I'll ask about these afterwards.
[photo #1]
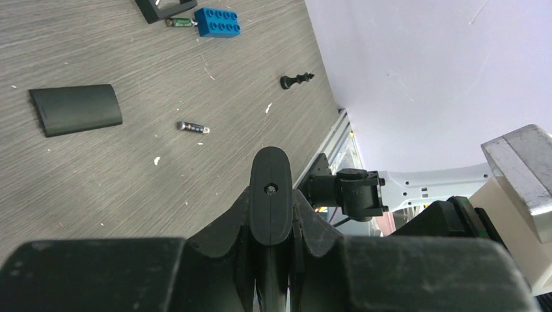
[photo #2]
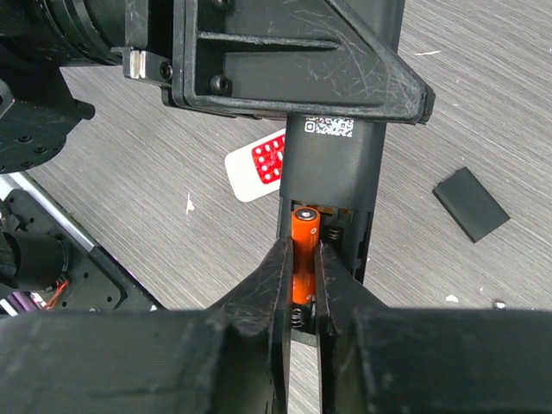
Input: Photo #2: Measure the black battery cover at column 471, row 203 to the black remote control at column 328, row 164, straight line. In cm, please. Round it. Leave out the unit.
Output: 24
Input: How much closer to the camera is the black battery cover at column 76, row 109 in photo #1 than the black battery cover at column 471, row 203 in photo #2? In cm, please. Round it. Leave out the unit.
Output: 8
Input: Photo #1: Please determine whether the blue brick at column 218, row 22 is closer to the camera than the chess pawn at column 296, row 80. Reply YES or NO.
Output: YES
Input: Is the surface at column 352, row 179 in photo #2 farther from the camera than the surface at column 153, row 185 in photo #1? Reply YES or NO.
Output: NO
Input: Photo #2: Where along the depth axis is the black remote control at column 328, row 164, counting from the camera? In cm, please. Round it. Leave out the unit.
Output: 14
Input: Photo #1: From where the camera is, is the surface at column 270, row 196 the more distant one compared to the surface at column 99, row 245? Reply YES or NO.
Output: YES
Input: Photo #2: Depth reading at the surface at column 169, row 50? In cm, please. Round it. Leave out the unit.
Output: 14
